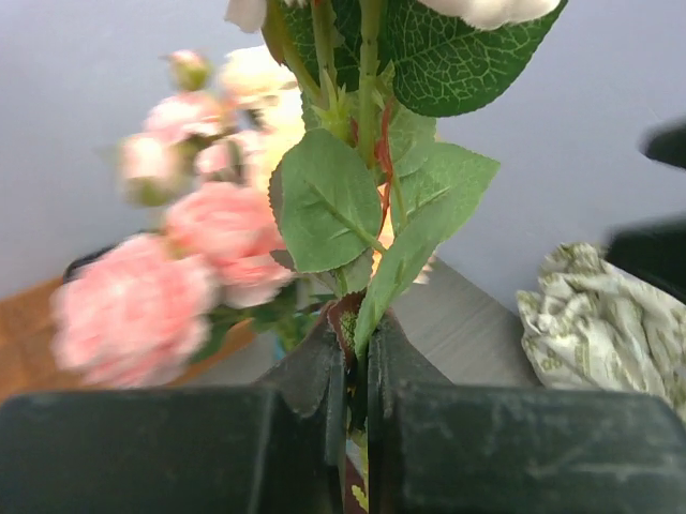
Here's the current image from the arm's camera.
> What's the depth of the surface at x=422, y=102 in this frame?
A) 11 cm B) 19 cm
A)
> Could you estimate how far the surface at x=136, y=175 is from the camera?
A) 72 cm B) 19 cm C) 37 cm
C)
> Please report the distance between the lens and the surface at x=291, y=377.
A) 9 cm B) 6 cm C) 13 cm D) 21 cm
A)
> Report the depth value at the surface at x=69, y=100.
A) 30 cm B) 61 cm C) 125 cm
B)
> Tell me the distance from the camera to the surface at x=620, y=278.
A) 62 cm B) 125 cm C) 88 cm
A)
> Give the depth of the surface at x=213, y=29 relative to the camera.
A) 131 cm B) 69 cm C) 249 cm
B)
